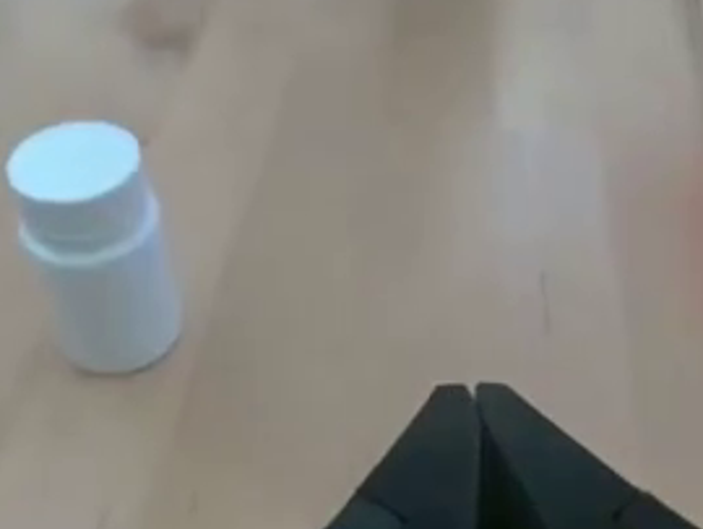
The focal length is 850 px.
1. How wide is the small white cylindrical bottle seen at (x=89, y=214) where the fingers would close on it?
about 0.036 metres
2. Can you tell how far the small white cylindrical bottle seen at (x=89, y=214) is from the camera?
about 0.228 metres
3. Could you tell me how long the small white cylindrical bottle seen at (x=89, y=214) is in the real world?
about 0.078 metres
